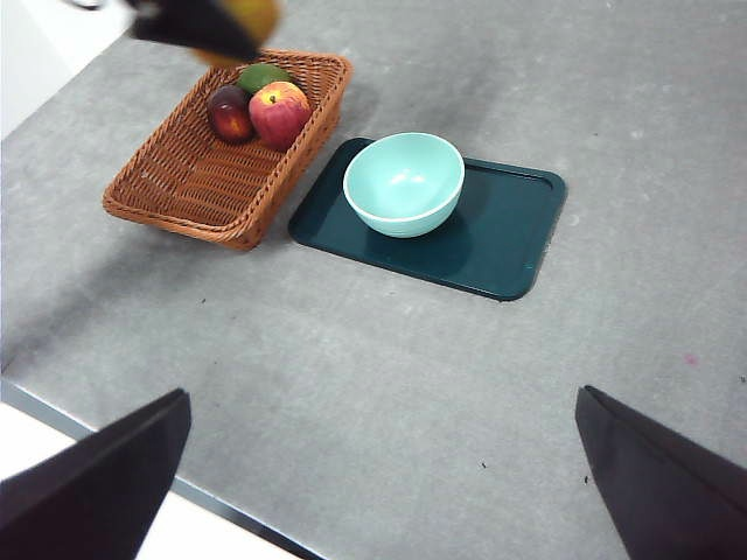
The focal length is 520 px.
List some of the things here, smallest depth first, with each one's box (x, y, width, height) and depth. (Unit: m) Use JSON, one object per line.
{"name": "dark green tray", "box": [288, 138, 278, 162], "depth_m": 0.520}
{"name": "light green bowl", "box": [343, 133, 122, 105], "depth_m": 0.564}
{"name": "green avocado", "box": [236, 63, 56, 33], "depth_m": 0.643}
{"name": "brown wicker basket", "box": [103, 50, 249, 200], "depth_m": 0.644}

